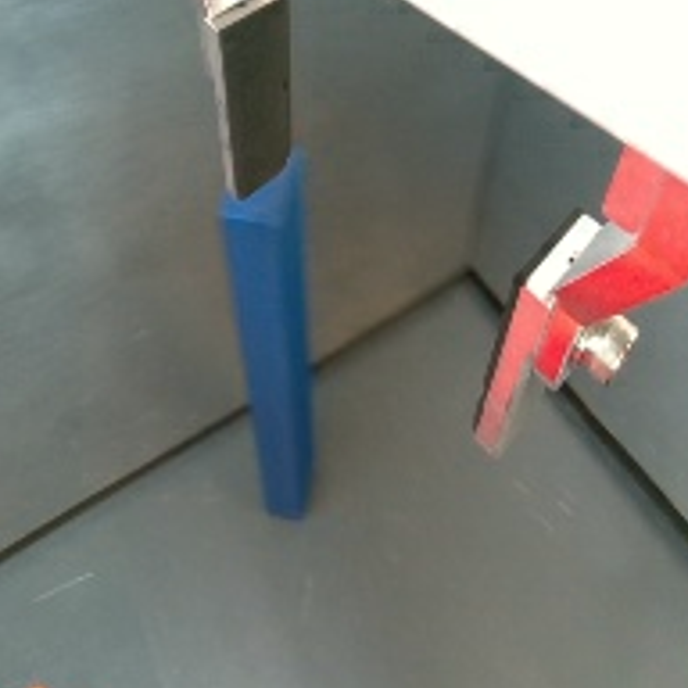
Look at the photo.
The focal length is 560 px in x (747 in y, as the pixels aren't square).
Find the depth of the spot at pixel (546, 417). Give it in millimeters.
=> Depth: 329 millimeters.
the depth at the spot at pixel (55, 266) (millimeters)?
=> Maybe 282 millimeters.
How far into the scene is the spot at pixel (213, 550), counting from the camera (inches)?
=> Close to 11.3 inches.
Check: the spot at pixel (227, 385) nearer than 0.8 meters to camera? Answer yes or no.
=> yes
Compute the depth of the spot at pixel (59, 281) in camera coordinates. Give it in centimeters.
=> 28.2 centimeters from the camera.
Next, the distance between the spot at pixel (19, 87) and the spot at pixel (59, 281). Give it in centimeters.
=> Approximately 7.2 centimeters.
